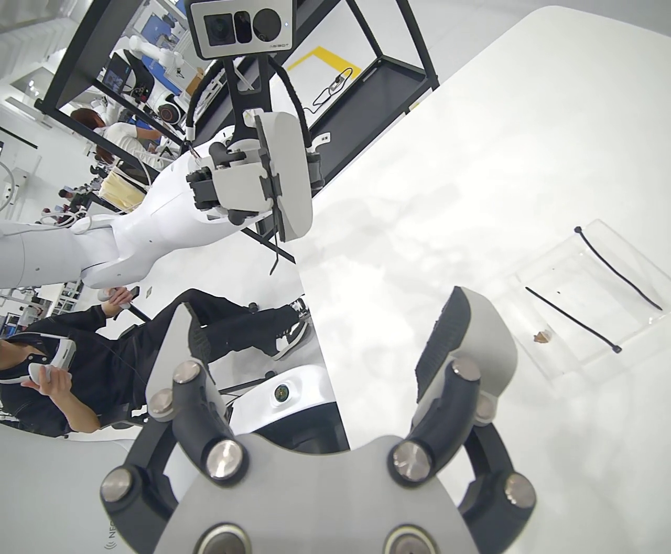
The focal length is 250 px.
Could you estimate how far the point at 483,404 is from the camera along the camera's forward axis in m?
0.071

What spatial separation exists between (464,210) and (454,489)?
308 millimetres

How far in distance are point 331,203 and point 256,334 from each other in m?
0.730

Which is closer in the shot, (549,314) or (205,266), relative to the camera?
(549,314)

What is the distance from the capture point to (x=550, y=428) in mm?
203

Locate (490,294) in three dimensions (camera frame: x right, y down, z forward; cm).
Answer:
(18.0, 2.6, 27.1)

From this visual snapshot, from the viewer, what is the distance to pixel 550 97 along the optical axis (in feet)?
0.990

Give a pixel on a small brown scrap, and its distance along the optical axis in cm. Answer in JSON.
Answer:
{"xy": [541, 336], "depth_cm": 23.1}

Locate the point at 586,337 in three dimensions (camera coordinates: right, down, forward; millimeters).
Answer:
(234, 59, 210)

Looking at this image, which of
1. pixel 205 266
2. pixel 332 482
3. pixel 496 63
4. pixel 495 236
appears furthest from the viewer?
pixel 205 266

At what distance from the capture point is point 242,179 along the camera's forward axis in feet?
0.411

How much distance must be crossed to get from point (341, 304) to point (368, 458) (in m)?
0.336

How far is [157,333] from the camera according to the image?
1.076 meters

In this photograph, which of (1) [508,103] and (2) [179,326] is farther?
(1) [508,103]

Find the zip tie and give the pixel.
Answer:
(275,257)

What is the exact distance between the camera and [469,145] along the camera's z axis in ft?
1.153

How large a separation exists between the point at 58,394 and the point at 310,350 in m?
0.877

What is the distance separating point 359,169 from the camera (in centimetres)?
47.6

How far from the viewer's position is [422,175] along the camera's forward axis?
0.383m
